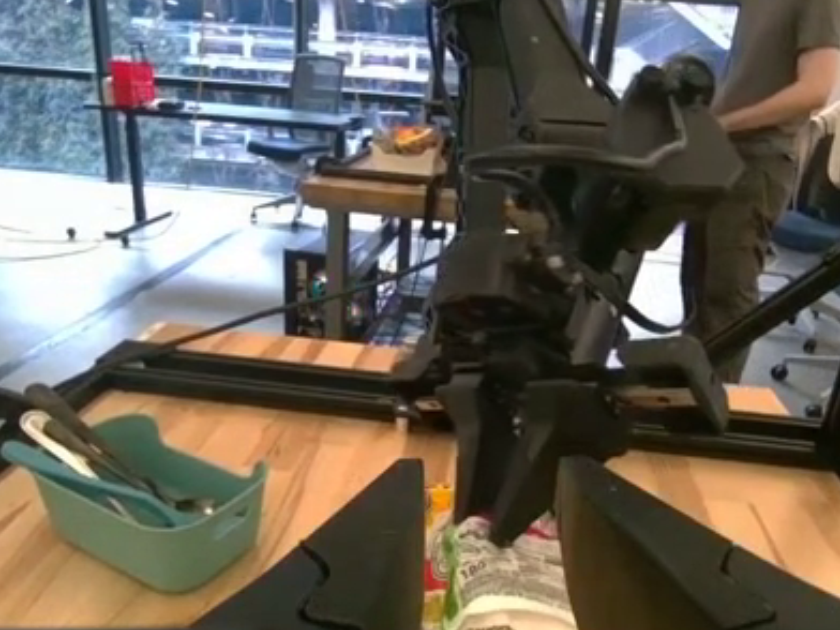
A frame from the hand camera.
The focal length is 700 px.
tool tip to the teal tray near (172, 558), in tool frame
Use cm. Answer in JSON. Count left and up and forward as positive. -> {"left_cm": 17.5, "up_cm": -20.1, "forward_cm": 26.6}
